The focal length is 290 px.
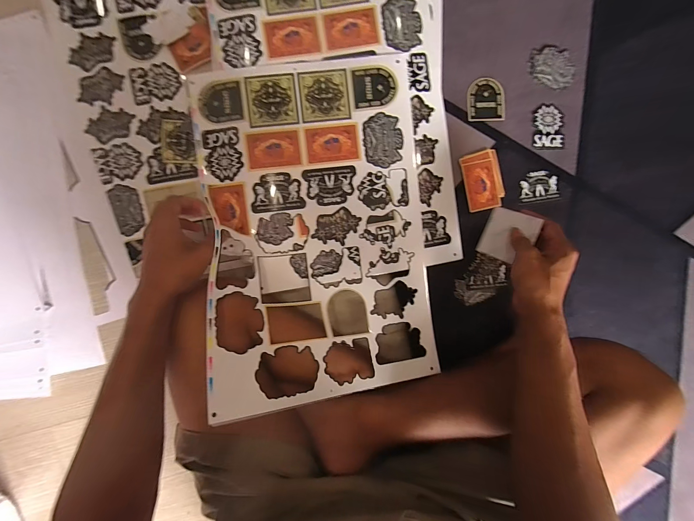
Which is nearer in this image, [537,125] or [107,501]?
[107,501]

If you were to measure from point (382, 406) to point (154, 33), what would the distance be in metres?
0.653

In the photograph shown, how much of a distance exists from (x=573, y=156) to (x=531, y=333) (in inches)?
13.66

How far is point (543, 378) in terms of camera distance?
1.056ft

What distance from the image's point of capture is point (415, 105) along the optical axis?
0.440 m

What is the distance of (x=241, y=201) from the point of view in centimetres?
43.9

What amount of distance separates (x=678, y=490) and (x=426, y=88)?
0.832 m

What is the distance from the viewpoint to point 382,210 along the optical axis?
1.470 ft

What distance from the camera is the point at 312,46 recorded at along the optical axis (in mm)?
430

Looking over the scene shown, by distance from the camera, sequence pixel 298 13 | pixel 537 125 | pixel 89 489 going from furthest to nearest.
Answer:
1. pixel 537 125
2. pixel 298 13
3. pixel 89 489

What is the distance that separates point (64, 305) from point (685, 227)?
1.062m

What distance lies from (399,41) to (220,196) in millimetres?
352

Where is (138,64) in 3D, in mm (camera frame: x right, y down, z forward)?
(-320, -300, 449)

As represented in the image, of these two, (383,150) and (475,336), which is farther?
(475,336)

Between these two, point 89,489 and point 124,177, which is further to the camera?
point 124,177

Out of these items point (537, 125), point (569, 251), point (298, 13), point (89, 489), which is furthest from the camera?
point (537, 125)

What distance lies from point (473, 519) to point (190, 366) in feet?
1.280

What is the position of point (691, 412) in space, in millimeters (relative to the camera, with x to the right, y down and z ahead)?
(636, 280, 541)

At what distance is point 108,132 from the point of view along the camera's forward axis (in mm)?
452

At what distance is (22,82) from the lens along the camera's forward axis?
0.438 m

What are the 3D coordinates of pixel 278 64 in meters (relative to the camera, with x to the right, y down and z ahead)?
(-0.100, -0.287, 0.428)

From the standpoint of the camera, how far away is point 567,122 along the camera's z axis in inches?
19.29

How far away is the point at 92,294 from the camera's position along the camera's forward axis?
465 millimetres
